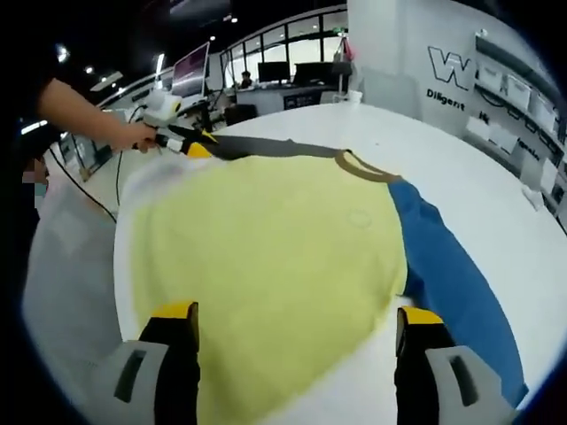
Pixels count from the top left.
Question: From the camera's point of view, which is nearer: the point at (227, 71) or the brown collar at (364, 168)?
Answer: the brown collar at (364, 168)

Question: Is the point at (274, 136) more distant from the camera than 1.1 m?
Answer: no

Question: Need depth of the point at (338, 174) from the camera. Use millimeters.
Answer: 293 mm

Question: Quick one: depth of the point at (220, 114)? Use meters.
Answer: 3.565 m

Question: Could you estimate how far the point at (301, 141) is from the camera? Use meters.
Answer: 0.418 m

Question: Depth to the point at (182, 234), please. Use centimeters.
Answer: 21.9 cm

